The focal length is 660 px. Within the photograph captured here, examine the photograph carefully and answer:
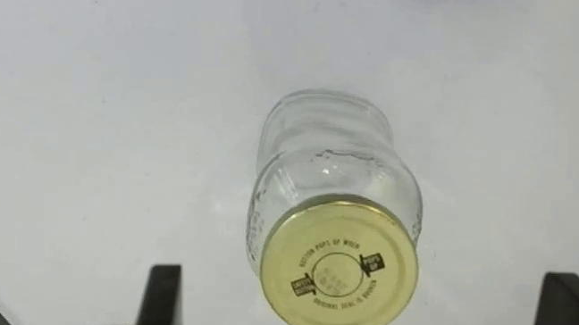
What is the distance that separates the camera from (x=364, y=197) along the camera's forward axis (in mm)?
272

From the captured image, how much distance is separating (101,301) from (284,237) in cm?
28.0

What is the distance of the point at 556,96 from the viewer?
431 millimetres

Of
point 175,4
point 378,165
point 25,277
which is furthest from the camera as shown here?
point 25,277

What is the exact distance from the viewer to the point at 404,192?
0.970ft

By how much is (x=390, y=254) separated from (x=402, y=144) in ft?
0.614

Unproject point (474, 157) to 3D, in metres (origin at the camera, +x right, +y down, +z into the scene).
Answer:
(0.122, -0.003, 0.444)

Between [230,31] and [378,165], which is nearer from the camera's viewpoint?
[378,165]

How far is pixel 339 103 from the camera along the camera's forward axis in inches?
16.66

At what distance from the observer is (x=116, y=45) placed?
0.425m

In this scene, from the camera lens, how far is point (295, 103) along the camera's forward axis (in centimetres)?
42.5

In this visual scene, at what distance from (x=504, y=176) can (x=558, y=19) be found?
10.2 centimetres

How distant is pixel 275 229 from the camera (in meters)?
0.259

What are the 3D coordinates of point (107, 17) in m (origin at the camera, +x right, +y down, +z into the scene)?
(-0.116, -0.092, 0.420)

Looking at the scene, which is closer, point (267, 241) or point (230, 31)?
point (267, 241)

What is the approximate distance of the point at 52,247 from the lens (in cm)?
47.3

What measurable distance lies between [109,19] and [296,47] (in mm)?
120

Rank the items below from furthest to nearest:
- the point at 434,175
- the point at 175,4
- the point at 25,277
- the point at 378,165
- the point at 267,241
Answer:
1. the point at 25,277
2. the point at 434,175
3. the point at 175,4
4. the point at 378,165
5. the point at 267,241

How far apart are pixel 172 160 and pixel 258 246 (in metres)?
0.179

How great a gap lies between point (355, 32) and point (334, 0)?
2.3 cm

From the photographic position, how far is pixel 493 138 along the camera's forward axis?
0.440 metres

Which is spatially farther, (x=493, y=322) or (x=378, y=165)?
(x=493, y=322)

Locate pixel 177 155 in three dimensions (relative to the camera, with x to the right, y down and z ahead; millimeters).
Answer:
(-77, -4, 448)
